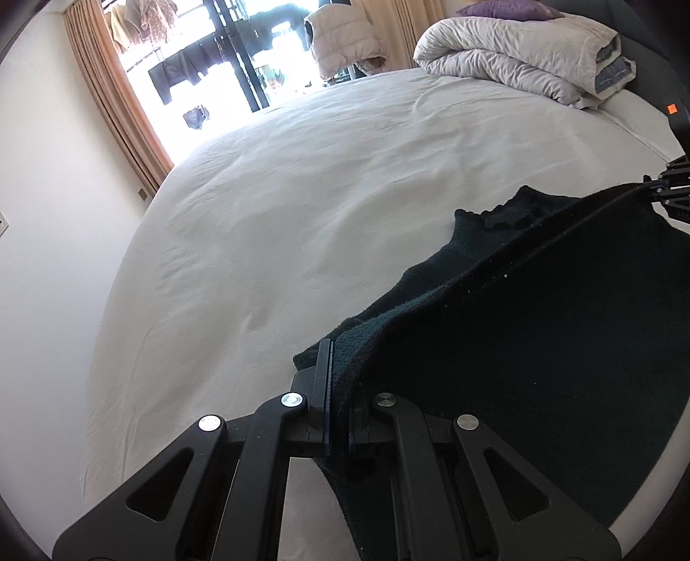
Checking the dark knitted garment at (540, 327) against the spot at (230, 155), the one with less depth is the dark knitted garment at (540, 327).
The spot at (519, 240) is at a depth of 19.8 cm.
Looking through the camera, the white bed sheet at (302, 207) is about 36.3 cm away.
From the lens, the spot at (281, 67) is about 182.8 cm away.
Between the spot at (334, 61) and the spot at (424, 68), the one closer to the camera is the spot at (424, 68).
